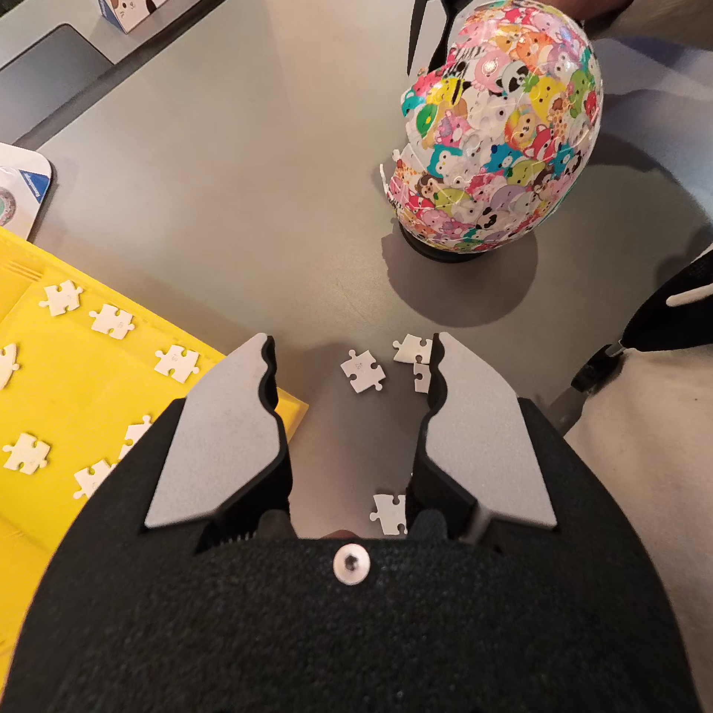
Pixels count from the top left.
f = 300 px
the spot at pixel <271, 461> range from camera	2.8 inches
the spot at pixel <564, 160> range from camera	6.1 inches
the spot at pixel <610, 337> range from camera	9.5 inches
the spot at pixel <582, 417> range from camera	9.0 inches
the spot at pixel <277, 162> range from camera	11.3 inches
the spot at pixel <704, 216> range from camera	10.1 inches
